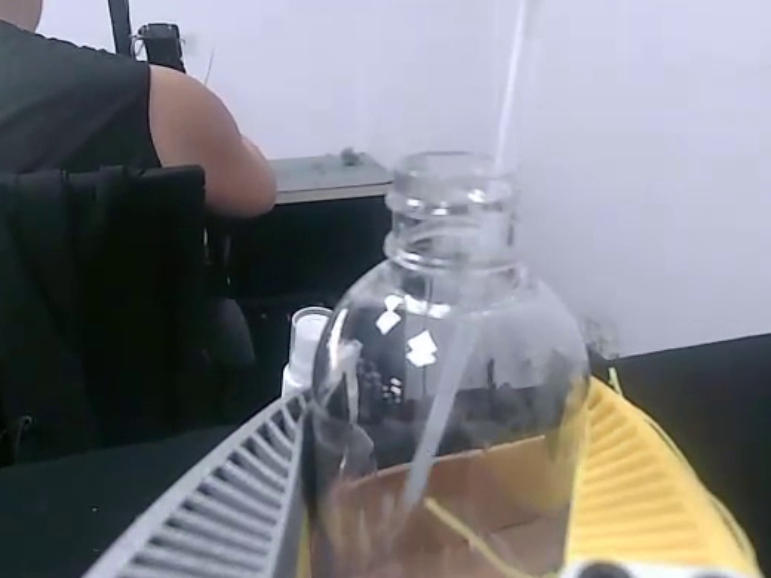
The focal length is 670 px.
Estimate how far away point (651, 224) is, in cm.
115.2
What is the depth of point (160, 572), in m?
0.079
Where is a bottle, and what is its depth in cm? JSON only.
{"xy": [452, 372], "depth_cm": 9.8}
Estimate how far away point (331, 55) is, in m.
1.868
